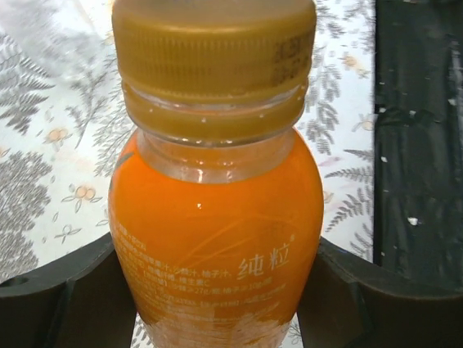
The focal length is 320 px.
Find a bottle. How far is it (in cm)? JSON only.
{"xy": [218, 202], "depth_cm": 6.8}
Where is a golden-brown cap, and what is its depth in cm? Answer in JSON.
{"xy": [195, 45], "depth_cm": 5.0}
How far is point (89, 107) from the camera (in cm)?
28.5
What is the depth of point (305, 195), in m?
0.079
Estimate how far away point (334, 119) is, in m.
0.267
